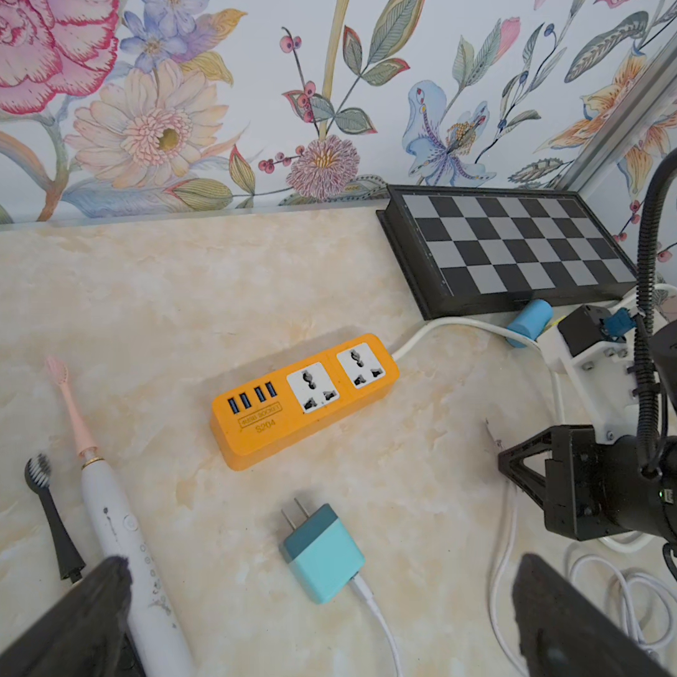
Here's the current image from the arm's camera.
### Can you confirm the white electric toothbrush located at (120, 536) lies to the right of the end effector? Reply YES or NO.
NO

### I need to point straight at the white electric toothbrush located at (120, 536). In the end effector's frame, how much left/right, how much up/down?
Move the gripper 0.124 m left and 0.124 m down.

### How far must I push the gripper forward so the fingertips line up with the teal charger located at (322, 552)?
About 0.123 m along the axis.

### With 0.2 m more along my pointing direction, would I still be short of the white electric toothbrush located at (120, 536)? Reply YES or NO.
NO

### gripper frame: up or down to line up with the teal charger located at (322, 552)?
In the gripper's frame, the vertical direction toward the teal charger located at (322, 552) is down.

